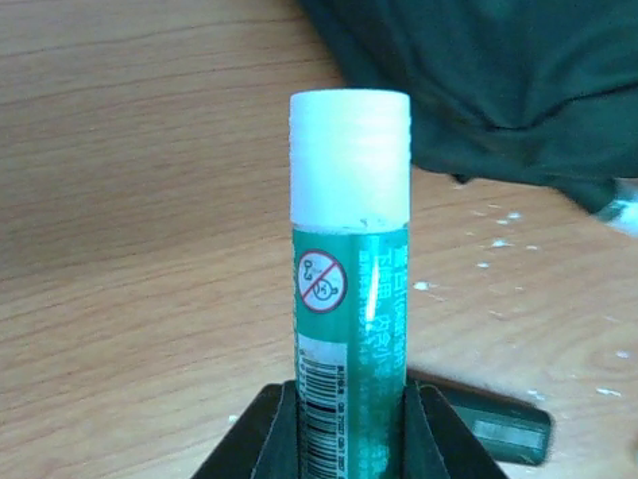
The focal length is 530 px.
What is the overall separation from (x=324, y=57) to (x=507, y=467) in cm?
19.7

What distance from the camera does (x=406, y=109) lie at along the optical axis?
8.5 centimetres

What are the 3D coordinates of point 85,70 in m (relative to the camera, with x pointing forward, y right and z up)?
(0.210, -0.092, 0.067)

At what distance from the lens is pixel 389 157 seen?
0.081 meters

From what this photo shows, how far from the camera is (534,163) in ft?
0.595

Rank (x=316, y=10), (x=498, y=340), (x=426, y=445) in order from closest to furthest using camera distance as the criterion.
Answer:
(x=426, y=445)
(x=316, y=10)
(x=498, y=340)

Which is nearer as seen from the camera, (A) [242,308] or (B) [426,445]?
(B) [426,445]

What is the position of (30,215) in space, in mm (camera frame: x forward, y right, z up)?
(203, -109, 9)

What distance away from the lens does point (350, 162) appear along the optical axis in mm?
79

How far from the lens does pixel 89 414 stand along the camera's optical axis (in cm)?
20.2

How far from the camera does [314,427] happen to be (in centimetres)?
8.4

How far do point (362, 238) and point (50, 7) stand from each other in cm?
19.4

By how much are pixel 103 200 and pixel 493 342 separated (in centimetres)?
17.4

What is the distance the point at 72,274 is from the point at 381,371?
0.160 meters

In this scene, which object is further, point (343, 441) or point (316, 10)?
point (316, 10)

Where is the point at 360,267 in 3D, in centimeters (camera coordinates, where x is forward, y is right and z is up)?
(8.0, 0.6, -0.4)

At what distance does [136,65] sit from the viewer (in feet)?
0.702

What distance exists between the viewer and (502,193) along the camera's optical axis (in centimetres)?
23.8

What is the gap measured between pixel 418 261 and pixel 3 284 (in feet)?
0.533

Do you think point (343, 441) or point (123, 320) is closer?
point (343, 441)

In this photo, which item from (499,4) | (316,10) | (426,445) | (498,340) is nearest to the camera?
(426,445)

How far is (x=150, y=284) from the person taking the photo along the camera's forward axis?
0.686 ft

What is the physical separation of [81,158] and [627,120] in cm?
20.1
